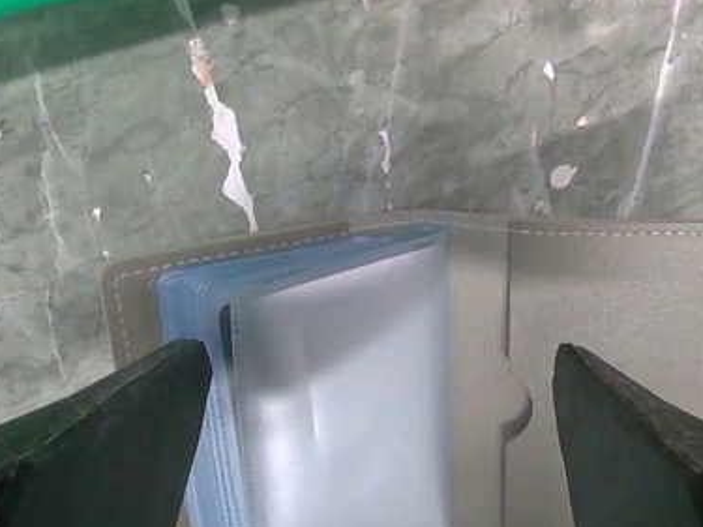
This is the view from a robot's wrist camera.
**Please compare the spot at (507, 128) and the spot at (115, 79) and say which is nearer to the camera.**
The spot at (115, 79)

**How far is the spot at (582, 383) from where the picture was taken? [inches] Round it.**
Roughly 5 inches

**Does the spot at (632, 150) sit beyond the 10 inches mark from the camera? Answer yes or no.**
No

